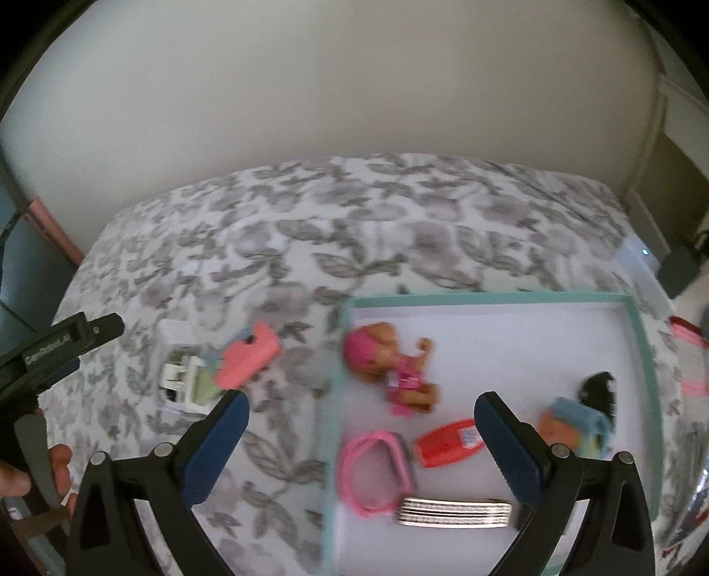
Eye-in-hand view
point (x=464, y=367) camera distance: 20 centimeters
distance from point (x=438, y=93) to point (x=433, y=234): 26 centimeters
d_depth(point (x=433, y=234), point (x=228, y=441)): 19 centimeters
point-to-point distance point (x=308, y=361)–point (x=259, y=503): 13 centimeters
